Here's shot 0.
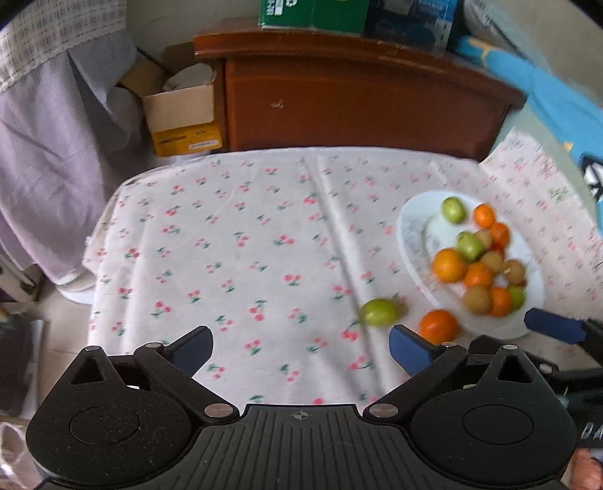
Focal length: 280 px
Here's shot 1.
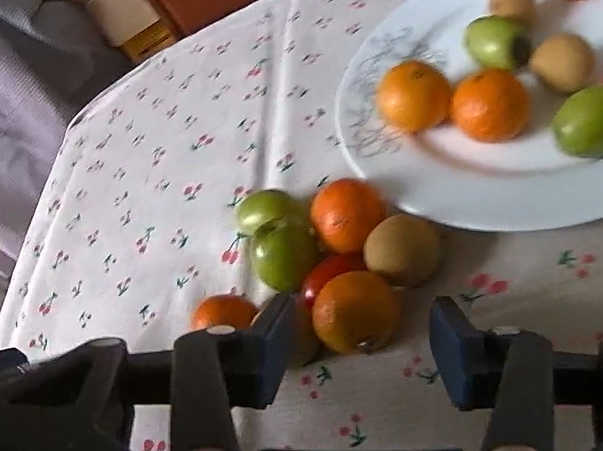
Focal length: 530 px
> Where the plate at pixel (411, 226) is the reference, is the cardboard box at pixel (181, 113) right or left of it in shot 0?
left
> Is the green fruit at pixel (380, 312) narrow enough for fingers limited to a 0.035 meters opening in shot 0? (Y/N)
Y
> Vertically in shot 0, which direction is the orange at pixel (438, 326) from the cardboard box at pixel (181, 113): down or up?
down
